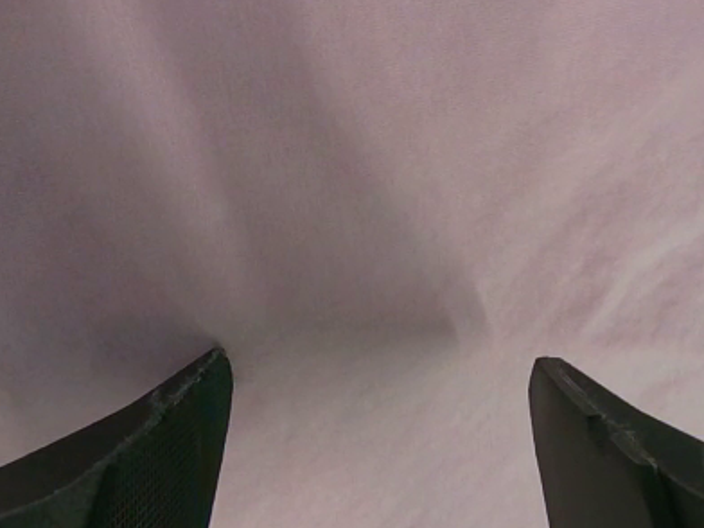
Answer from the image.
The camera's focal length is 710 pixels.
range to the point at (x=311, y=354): 16 cm
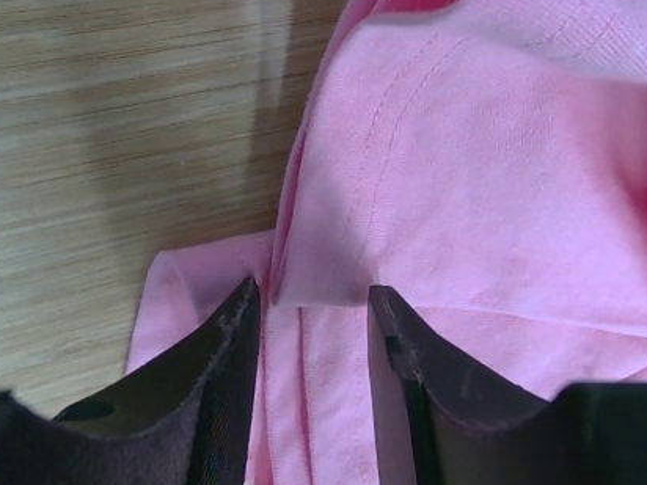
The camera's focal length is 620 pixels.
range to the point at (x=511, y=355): 20 cm
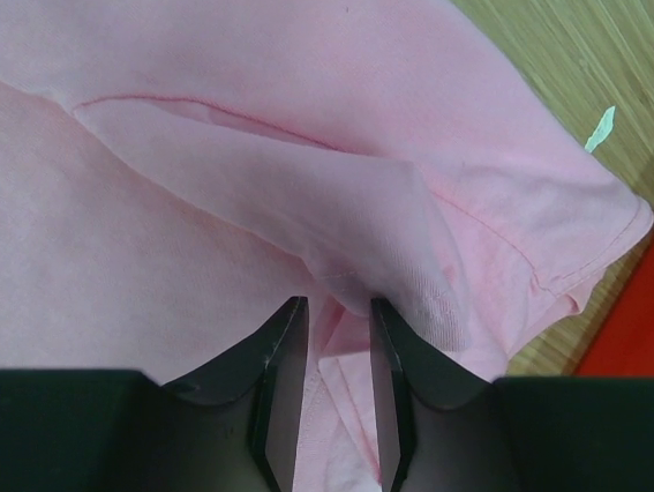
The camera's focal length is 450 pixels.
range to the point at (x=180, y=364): 15 cm
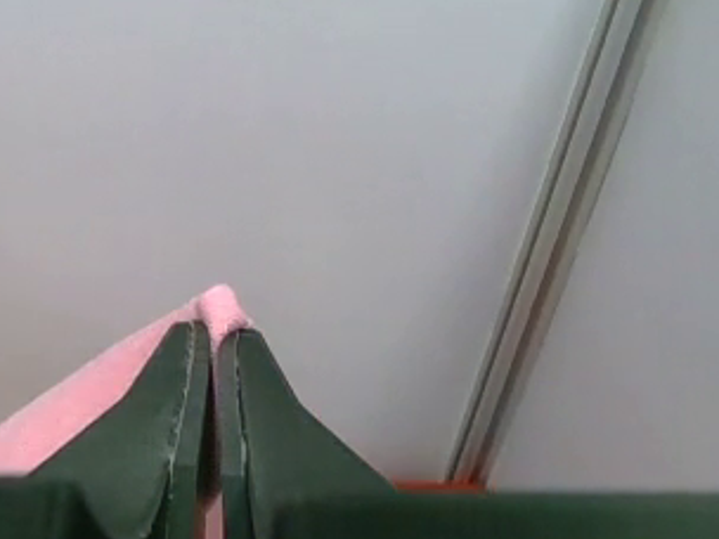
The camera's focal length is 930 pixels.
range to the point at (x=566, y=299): 76 cm
